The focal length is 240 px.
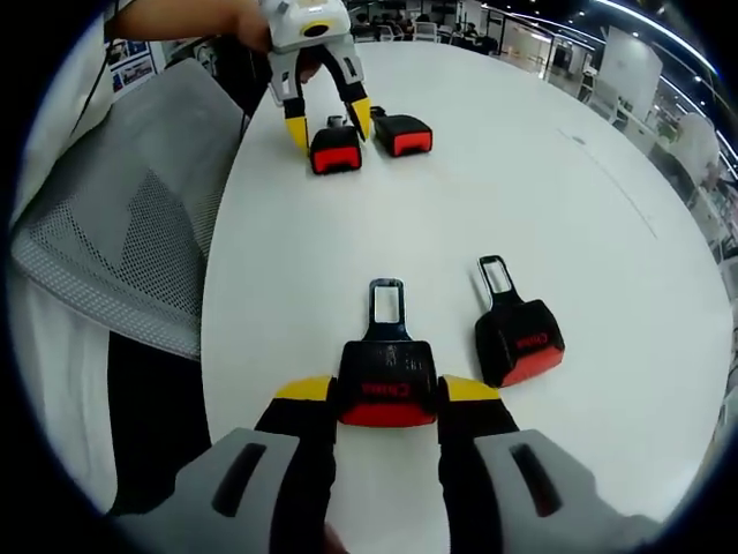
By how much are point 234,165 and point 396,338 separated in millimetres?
298

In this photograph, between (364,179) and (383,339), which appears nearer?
(383,339)

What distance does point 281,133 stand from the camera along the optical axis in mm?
303

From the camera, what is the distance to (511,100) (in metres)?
0.41

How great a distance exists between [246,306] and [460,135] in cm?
32.8

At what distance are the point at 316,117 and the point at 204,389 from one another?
1.281ft

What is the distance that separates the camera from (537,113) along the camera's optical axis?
0.39 meters

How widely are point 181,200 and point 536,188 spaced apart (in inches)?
15.89

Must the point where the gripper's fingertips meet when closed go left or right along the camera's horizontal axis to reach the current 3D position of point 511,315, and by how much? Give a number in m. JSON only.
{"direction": "right", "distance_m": 0.074}

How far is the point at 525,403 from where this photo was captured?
11.8 centimetres

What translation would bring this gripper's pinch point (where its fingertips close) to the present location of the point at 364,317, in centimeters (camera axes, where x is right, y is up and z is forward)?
(-1.1, 3.6, 2.8)

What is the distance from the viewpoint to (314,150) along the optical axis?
209 millimetres

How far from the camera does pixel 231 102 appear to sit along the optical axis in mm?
309

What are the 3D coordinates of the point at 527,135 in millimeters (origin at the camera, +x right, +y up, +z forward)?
(262, 243, 312)

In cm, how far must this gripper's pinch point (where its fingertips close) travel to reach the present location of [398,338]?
3.1

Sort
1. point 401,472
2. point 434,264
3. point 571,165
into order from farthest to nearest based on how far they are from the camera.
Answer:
point 571,165
point 434,264
point 401,472

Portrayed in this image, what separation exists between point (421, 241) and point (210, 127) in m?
0.36

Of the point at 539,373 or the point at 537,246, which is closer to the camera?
the point at 539,373

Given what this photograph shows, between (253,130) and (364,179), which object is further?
(253,130)

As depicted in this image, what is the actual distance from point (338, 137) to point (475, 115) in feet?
0.91

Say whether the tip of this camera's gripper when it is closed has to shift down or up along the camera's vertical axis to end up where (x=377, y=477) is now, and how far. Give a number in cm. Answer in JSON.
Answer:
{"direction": "down", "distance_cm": 4.8}

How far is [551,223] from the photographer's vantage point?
0.649 feet

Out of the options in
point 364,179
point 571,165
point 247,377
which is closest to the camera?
point 247,377

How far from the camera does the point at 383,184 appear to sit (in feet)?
0.73

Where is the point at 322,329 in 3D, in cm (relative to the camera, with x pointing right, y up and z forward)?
(-3.4, -3.3, 14.9)

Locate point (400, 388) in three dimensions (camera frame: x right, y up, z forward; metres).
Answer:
(0.012, -0.052, 0.107)

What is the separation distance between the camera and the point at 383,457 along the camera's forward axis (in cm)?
10.8
